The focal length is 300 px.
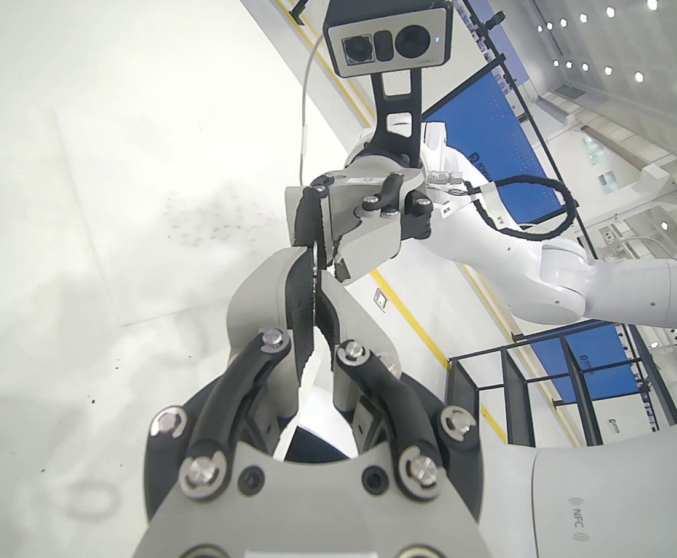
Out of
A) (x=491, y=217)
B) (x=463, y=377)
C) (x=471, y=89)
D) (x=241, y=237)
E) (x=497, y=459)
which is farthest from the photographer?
(x=471, y=89)

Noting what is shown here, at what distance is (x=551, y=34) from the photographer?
16.235ft

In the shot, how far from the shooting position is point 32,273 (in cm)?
17.7

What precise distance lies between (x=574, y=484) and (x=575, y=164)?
6498 millimetres

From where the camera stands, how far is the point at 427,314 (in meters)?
2.460

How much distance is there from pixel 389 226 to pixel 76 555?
26.8cm

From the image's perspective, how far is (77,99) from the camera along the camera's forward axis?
23.3 centimetres

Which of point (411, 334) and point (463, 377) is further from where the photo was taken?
point (463, 377)

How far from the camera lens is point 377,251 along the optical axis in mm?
157

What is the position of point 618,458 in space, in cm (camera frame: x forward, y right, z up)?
(30.2, 29.9, -19.2)

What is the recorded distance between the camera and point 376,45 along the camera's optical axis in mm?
158

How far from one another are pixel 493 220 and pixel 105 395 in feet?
1.076

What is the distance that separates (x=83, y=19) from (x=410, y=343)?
6.942 feet

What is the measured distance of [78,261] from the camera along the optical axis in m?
0.200

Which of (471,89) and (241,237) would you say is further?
(471,89)

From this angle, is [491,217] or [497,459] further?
[497,459]

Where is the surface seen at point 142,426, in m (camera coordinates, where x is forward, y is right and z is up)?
(0.201, -0.143, -0.109)

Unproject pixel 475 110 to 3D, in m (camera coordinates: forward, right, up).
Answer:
(2.671, 1.242, 1.527)

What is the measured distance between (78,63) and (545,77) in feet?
24.690

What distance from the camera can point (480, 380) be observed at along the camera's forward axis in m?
2.806

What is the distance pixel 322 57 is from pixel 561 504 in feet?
11.169

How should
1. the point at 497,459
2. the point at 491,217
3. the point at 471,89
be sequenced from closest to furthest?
the point at 491,217
the point at 497,459
the point at 471,89

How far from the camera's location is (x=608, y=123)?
196.58 inches
